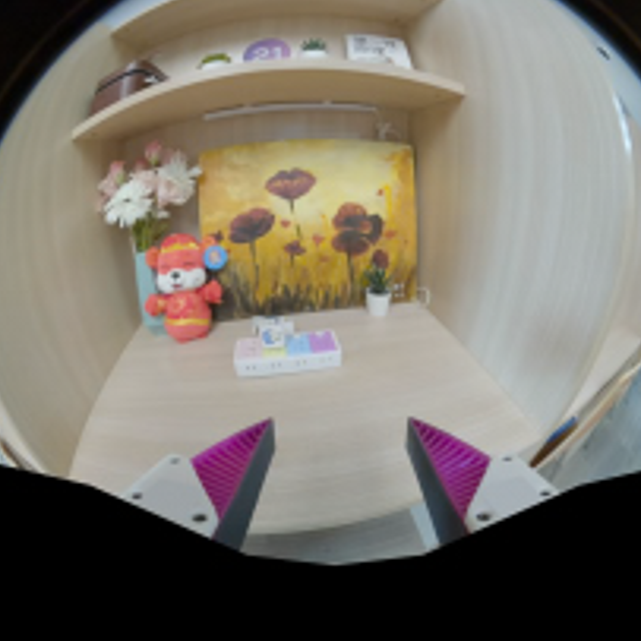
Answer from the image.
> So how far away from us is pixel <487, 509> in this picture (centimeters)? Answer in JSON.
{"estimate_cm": 6.0}
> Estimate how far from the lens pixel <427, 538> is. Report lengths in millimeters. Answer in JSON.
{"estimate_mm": 668}
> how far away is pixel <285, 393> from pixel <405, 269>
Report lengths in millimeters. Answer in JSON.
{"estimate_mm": 410}
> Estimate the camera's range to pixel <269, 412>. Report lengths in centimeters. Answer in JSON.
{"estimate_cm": 39.5}
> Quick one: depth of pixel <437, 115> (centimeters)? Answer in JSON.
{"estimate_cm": 41.8}
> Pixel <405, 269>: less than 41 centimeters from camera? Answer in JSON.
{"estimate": false}
